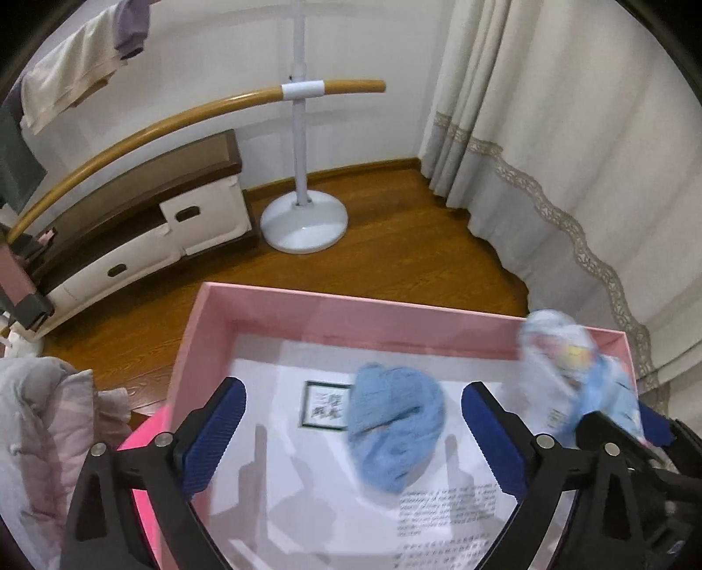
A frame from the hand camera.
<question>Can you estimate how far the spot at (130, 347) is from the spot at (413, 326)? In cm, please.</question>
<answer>That's roughly 125.6 centimeters.</answer>
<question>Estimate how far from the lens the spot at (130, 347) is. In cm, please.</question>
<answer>It's roughly 90.1 centimeters from the lens.</answer>
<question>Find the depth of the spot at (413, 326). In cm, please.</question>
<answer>Around 16.5 centimeters.</answer>
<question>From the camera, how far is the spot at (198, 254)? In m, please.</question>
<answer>I'd say 0.999 meters.</answer>
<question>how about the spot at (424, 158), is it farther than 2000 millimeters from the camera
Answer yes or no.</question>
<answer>no</answer>
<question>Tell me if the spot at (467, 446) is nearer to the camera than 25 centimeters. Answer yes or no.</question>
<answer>yes</answer>
